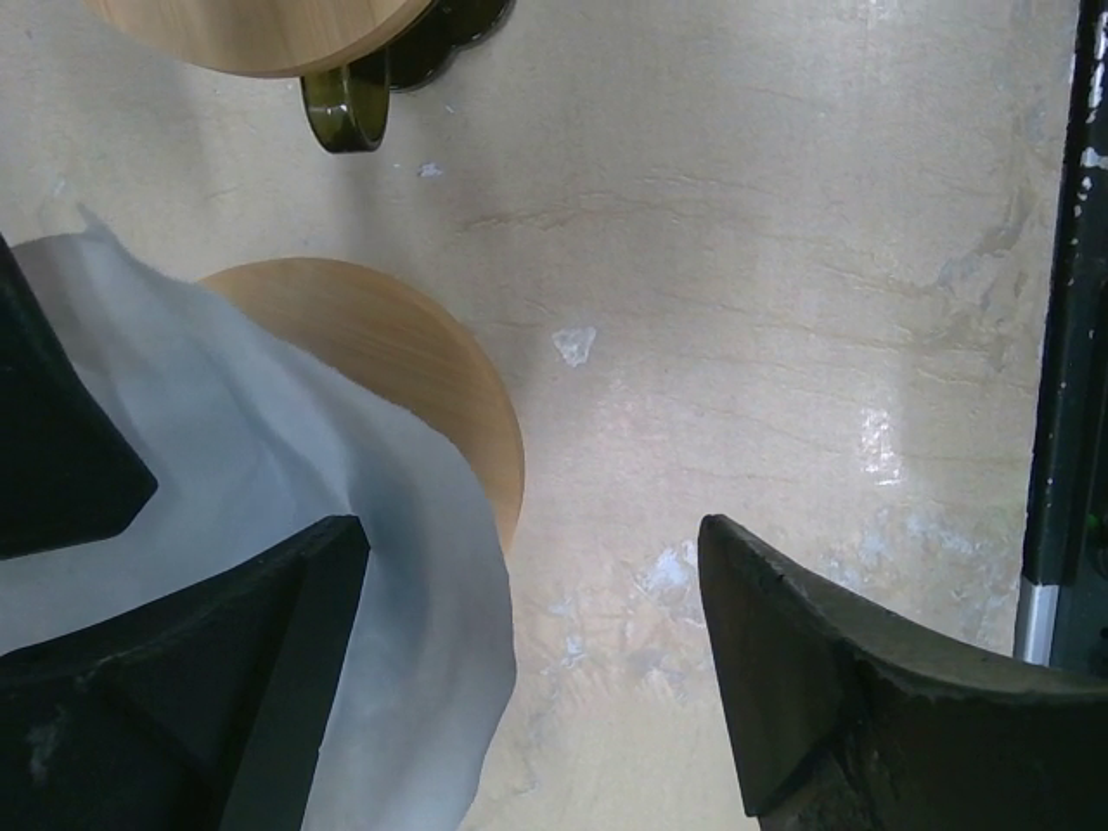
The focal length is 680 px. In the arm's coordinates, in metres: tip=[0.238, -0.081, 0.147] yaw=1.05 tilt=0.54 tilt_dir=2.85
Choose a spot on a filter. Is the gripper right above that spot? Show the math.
Filter: pixel (225, 502)
Where the gripper would land: (583, 385)
Error right in the picture ≈ -0.058 m
Error up in the picture ≈ 0.011 m (measured parallel to the ground, though from here the point appears below the landing spot)
Picture right, in the arm's axes = (cos(yaw), sin(yaw)) = (cos(1.05), sin(1.05)) = (0.498, 0.867)
Picture up, in the arm's axes = (-sin(yaw), cos(yaw)) = (-0.867, 0.498)
Move = error right * picture right + error up * picture up = -0.058 * (0.498, 0.867) + 0.011 * (-0.867, 0.498) = (-0.038, -0.045) m
New position = tip + move = (0.238, -0.081) + (-0.038, -0.045) = (0.200, -0.126) m
Distance to move = sqrt((-0.038)^2 + (-0.045)^2) = 0.059 m
Lined up (within 0.02 m)? 0.059 >= 0.02, so no
